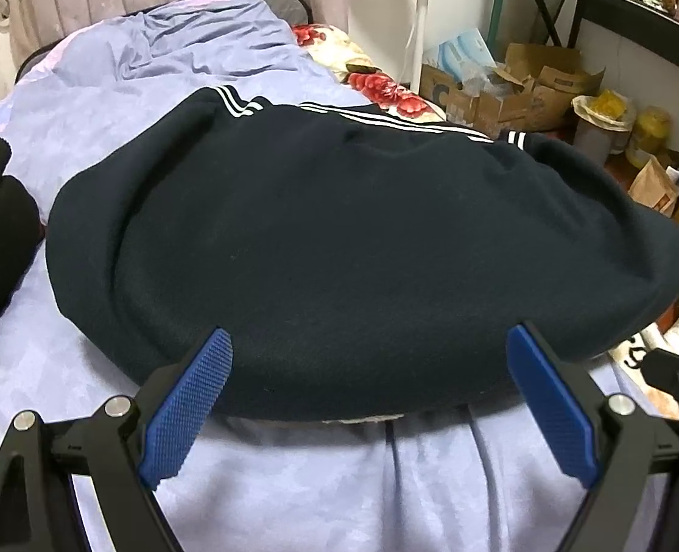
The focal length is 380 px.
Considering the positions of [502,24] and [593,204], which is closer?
[593,204]

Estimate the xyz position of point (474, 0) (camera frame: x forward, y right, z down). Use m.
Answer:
(1.195, 0.561, -1.162)

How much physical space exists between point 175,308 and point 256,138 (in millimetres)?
184

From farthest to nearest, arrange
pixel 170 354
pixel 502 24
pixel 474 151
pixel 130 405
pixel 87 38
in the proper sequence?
pixel 502 24
pixel 87 38
pixel 474 151
pixel 170 354
pixel 130 405

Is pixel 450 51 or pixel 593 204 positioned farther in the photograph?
pixel 450 51

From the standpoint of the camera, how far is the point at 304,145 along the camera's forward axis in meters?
0.293

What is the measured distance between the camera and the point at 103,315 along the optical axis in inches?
6.59

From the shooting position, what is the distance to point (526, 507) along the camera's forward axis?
0.188 meters

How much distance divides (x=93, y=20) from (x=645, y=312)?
4.802 ft

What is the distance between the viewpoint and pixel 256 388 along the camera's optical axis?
0.591ft

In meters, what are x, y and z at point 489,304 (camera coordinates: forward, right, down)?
(0.202, 0.085, 0.018)

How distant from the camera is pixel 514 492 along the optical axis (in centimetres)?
19.6

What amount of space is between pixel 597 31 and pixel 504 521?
1.973 meters

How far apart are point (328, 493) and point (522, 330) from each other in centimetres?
16.6

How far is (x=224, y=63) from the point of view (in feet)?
2.061

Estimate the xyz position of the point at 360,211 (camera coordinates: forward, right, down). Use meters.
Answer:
(0.251, 0.014, -0.044)

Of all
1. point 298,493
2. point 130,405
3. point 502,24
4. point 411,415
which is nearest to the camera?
point 130,405

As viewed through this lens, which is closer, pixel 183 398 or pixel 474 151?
pixel 183 398

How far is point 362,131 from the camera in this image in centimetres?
33.8

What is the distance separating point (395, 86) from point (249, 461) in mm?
749

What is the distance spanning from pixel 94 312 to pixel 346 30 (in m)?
1.278

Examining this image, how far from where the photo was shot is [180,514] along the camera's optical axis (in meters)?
0.181

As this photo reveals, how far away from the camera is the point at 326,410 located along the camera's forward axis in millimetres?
194
